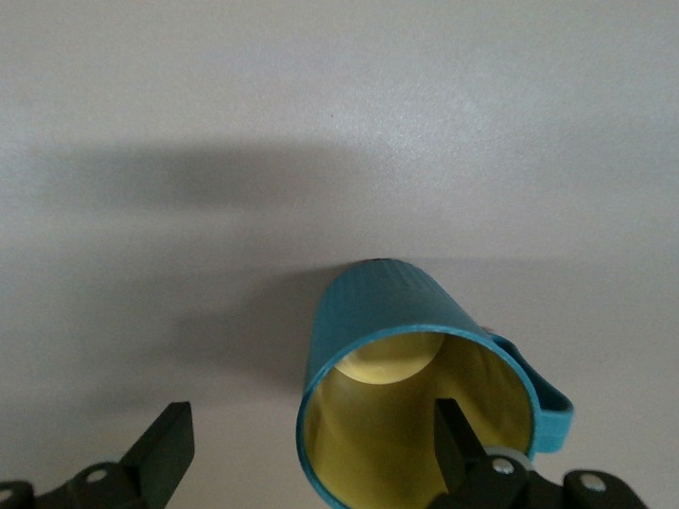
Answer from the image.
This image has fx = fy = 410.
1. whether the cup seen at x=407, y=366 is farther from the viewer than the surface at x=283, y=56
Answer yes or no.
yes
